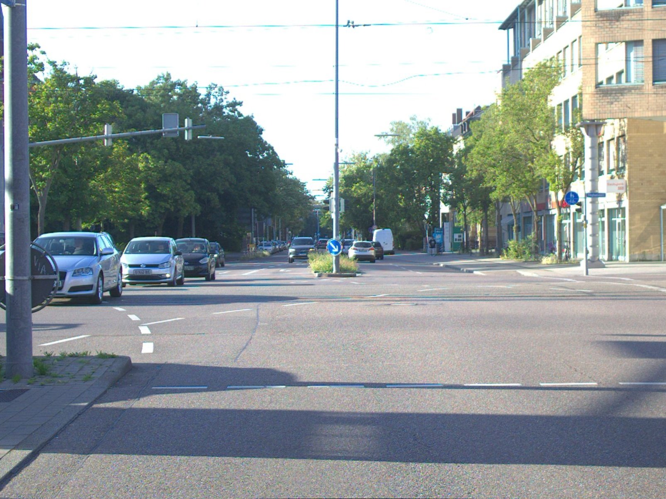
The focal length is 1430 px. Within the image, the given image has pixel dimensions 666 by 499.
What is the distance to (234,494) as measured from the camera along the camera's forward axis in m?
7.92

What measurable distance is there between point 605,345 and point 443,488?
9059 millimetres

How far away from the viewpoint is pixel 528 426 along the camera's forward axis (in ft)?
34.8

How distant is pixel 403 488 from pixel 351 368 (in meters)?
6.42

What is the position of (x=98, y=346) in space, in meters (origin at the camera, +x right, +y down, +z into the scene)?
(-2.89, 1.18, 17.60)

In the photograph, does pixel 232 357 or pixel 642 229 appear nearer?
pixel 232 357

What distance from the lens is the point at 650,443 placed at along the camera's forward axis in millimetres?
9665

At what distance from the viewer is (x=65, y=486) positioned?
8.33m

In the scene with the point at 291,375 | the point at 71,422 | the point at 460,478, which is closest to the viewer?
the point at 460,478

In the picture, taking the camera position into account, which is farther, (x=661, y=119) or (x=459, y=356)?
(x=661, y=119)

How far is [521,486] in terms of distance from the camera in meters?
8.17

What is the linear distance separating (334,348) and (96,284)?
12.2 m

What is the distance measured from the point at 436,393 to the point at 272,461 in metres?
3.57

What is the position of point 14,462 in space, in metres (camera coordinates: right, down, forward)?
(-2.02, 1.34, 9.09)

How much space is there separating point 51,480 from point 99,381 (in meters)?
4.76

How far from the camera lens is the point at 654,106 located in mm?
64892

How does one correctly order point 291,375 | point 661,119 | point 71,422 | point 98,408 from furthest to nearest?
point 661,119, point 291,375, point 98,408, point 71,422

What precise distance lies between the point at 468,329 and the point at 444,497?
11289mm

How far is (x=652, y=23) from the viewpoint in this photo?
64.9m

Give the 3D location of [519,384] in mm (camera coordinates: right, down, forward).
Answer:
(1700, 1226, 12979)

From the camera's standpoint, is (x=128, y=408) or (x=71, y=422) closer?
(x=71, y=422)

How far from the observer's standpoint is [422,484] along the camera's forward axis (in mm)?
8344

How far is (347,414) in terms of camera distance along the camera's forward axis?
11212mm
